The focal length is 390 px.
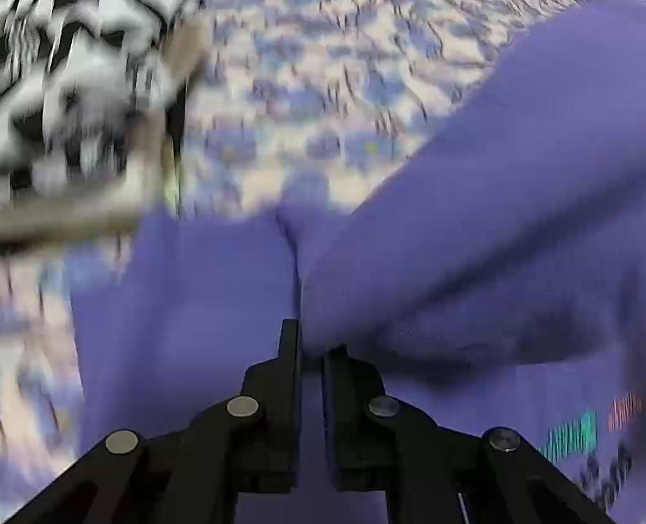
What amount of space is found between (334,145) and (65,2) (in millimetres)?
255

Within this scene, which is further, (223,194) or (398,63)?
(398,63)

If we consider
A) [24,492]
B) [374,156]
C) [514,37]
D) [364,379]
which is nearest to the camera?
[364,379]

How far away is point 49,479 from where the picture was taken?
167mm

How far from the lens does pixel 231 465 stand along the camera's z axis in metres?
0.065

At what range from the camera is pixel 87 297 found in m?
0.215

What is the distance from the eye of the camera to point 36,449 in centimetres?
17.4

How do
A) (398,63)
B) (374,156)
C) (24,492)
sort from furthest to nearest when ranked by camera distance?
(398,63), (374,156), (24,492)

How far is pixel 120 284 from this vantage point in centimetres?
21.4

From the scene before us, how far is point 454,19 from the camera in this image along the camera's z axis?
1.526 ft

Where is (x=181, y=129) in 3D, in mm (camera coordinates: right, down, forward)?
(-124, -115, 308)

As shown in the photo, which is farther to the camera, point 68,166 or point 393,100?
point 393,100

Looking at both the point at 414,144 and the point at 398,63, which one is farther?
the point at 398,63

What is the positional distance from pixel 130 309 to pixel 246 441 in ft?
0.539

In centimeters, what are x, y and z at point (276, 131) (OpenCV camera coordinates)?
(-4.0, -11.4, 32.2)

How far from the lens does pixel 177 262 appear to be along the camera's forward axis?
223 millimetres

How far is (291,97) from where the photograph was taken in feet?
1.125

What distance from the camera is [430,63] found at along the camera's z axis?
39.9 cm

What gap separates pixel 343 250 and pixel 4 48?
10.85 inches

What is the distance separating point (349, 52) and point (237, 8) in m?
0.164

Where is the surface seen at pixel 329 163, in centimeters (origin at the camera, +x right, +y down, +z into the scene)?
(0.6, -8.0, 31.2)

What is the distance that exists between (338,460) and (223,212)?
0.786 ft

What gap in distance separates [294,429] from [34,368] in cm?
23.0
